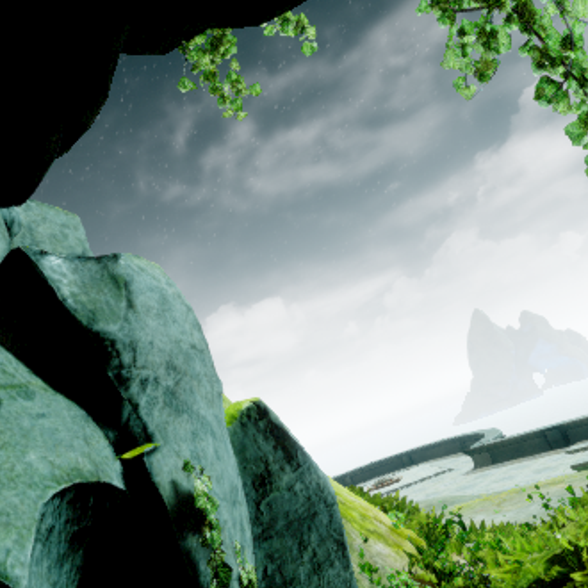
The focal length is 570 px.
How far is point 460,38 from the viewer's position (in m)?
5.09

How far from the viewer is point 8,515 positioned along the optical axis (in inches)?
113

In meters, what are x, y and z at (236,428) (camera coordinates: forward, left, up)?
(5.81, 0.63, -1.40)

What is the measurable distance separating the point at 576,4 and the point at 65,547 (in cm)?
524

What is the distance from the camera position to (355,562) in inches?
281

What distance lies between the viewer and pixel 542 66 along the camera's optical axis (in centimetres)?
471

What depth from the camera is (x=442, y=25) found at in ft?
16.8

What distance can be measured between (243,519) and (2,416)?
2369 millimetres

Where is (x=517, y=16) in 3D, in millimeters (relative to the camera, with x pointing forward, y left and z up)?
(4822, -1702, 2154)

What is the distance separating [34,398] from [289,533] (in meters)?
2.90

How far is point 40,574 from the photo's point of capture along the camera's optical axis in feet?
10.0

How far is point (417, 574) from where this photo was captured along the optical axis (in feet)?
23.7

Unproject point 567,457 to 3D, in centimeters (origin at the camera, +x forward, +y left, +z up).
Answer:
(2083, -928, -571)

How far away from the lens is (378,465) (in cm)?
3510

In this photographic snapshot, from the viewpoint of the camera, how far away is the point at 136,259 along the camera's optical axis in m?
5.38

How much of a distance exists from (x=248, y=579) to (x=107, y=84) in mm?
4091

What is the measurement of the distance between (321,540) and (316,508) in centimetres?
30
